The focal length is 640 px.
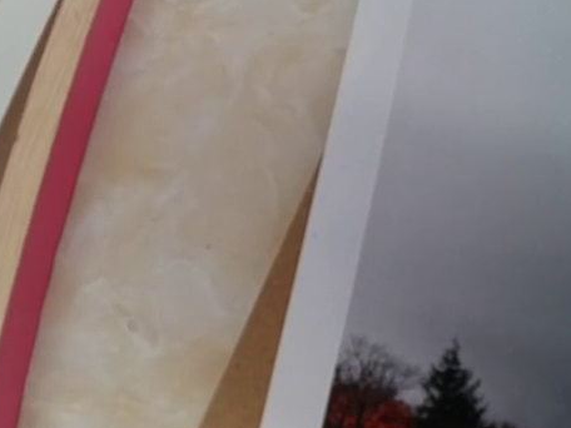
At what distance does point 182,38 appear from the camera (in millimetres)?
212

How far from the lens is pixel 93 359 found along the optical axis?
0.192m

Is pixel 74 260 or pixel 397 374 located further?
pixel 74 260

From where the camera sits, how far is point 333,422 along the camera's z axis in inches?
6.69

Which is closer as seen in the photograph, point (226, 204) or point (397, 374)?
point (397, 374)

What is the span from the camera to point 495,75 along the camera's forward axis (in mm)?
185

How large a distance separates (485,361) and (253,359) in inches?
2.57

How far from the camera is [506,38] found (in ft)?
0.614

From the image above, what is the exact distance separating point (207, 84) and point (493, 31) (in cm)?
9.3

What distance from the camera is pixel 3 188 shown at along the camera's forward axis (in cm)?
19.0

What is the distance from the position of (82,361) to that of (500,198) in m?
0.136

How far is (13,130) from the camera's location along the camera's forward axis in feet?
0.708

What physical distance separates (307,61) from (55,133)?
0.082 m

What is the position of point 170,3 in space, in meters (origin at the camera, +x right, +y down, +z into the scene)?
(-0.040, -0.074, 0.216)

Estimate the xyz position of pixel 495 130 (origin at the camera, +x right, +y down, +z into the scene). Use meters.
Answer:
(0.061, -0.024, 0.181)

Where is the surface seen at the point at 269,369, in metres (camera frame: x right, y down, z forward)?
(-0.005, 0.044, 0.179)

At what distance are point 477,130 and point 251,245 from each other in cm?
7.5

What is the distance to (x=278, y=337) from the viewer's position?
0.181 meters

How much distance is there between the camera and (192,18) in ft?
0.699
